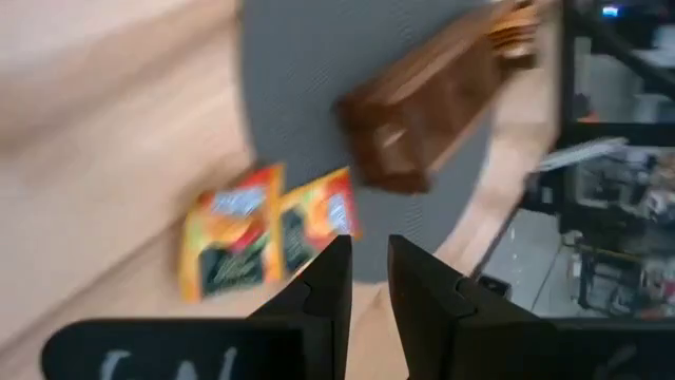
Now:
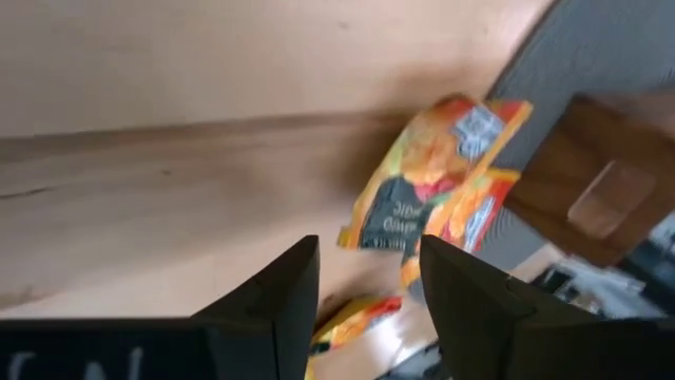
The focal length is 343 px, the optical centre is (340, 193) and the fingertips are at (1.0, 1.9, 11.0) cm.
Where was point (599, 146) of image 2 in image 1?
[364, 124]
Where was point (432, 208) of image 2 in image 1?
[264, 245]
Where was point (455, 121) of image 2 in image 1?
[211, 209]
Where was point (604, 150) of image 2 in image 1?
[369, 124]
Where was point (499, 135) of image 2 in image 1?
[266, 189]
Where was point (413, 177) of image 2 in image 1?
[227, 238]
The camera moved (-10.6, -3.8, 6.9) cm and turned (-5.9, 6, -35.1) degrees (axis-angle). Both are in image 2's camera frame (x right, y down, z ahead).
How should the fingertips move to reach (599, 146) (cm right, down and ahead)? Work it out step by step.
Match in image 1: (364, 124)
Lens distortion: small
Corrected for the turn = (364, 124) rotated by (5.9, -6, 35.1) degrees = (377, 106)
Shift in x = 377 - 599 = -222 px
Pixels from centre = 377 - 340 = 37 px
Depth = (focal length × move right - pixels from centre × move ahead) / shift = (343 × (-10.6) - 37 × 6.9) / (-222) = (-3635.8 - 255.3) / (-222) = -3891.1 / (-222) = 17.5 cm
Right of the camera ≈ 13.4 cm
Down from the camera ≈ -2.4 cm
From the fingertips = (right, down, depth) - fingertips = (13.4, -2.4, 17.5) - (1.0, 1.9, 11.0) = (12.4, -4.3, 6.5) cm
Would closing now pinch that exact spot? no
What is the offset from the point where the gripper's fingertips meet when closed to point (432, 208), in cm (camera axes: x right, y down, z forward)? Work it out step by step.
Match in image 1: (264, 245)
Lens distortion: small
Corrected for the turn = (264, 245) rotated by (5.9, -6, 35.1) degrees = (222, 147)
Shift in x = 222 - 432 = -210 px
Pixels from centre = 222 - 340 = -118 px
Depth = (focal length × move right - pixels from centre × move ahead) / shift = (343 × (-10.6) - (-118) × 6.9) / (-210) = (-3635.8 - (-814.2)) / (-210) = -2821.6 / (-210) = 13.4 cm
Right of the camera = (x - centre x) × depth / focal length = (432 - 340) × 13.4 / 343 = 3.6 cm
Down from the camera = (y - centre y) × depth / focal length = (208 - 193) × 13.4 / 343 = 0.6 cm
From the fingertips = (right, down, depth) - fingertips = (3.6, 0.6, 13.4) - (1.0, 1.9, 11.0) = (2.6, -1.3, 2.4) cm
Would closing now pinch that exact spot? no
